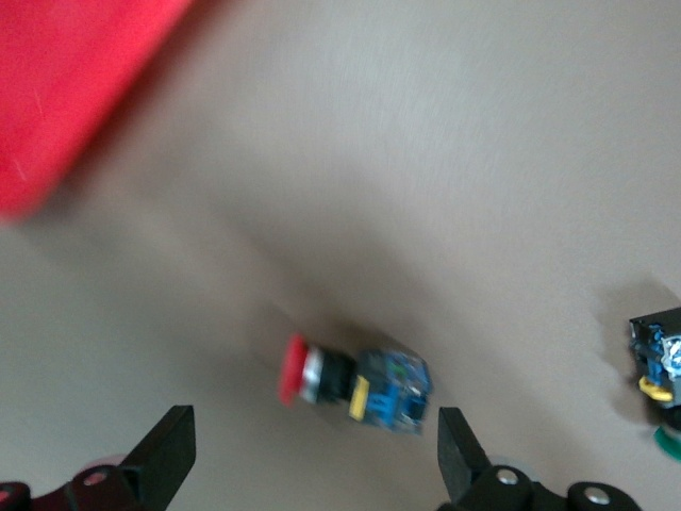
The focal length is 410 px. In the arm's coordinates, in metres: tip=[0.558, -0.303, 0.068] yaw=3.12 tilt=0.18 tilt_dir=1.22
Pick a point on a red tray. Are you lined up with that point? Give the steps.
Red tray: at (71, 53)
Going straight down, the gripper lands at: (328, 358)
Error right in the image ≈ -0.133 m
Error up in the image ≈ 0.154 m
Image right, in the arm's axes = (cos(yaw), sin(yaw)) = (cos(3.12), sin(3.12)) = (-1.000, 0.022)
Image up, in the arm's axes = (-sin(yaw), cos(yaw)) = (-0.022, -1.000)
Move = error right × image right + error up × image up = -0.133 × (-1.000, 0.022) + 0.154 × (-0.022, -1.000) = (0.130, -0.157) m
Goal = tip + move = (0.558, -0.303) + (0.130, -0.157) = (0.688, -0.460) m
Distance to move = √(0.130² + (-0.157)²) = 0.204 m
Lined up (within 0.02 m)? 0.204 ≥ 0.02, so no
